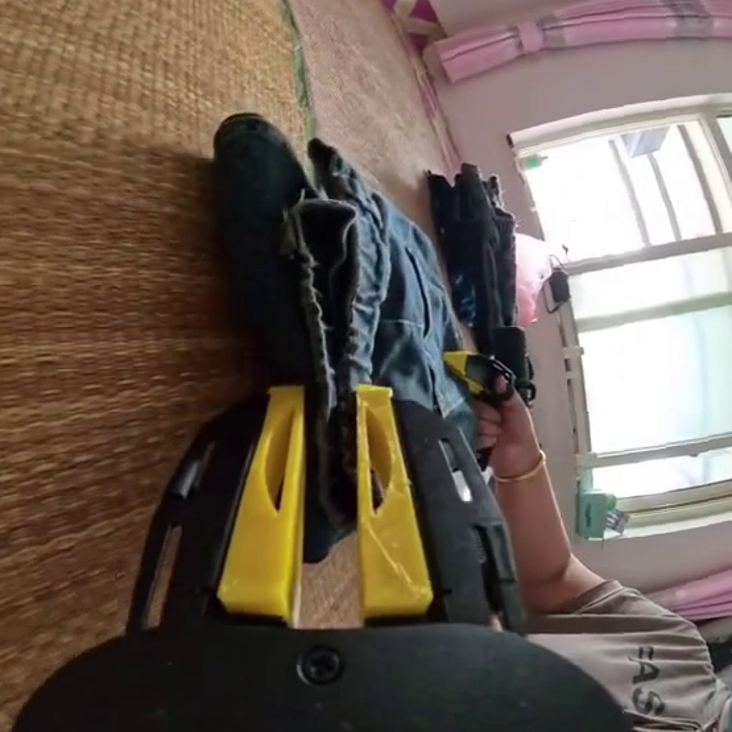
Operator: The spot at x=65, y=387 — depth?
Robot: About 0.14 m.
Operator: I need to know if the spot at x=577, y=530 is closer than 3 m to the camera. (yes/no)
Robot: Yes.
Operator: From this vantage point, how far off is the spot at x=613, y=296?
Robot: About 2.07 m.
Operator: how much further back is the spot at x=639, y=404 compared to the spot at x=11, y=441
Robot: About 1.96 m.
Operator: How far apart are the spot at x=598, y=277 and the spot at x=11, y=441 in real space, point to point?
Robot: About 2.64 m.
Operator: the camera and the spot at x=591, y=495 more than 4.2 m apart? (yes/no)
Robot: No.
